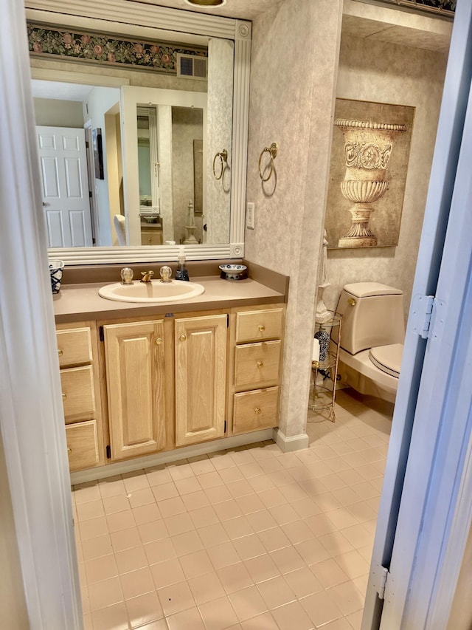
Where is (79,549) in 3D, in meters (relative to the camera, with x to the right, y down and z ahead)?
(-0.63, 0.93, 1.81)

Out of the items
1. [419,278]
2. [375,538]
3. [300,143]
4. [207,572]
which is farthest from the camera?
[300,143]

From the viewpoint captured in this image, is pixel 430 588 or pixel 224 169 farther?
pixel 224 169

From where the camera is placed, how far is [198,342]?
2.18 metres

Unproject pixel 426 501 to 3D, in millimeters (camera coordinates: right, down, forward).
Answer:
(470, 460, 1121)

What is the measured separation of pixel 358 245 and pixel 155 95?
1.46 meters

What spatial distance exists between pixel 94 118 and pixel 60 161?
28 centimetres

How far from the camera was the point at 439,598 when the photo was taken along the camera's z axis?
113 cm

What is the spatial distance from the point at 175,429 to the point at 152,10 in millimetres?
2031

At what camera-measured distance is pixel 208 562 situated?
176 cm

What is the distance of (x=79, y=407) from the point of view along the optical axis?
2020 mm

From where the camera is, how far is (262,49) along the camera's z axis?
2303mm

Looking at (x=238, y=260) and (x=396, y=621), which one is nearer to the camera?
(x=396, y=621)

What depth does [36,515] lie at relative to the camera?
80cm

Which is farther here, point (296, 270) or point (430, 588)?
point (296, 270)

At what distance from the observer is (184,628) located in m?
1.50

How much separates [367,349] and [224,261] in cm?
106

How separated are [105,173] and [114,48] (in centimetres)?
58

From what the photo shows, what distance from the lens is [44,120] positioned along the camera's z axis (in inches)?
84.4

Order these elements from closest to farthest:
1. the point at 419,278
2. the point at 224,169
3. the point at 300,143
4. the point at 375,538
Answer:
the point at 419,278 → the point at 375,538 → the point at 300,143 → the point at 224,169

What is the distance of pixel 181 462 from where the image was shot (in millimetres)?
2361

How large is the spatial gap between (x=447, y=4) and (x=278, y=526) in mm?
2704

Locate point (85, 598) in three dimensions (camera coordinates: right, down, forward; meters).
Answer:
(-0.53, 1.00, 1.60)
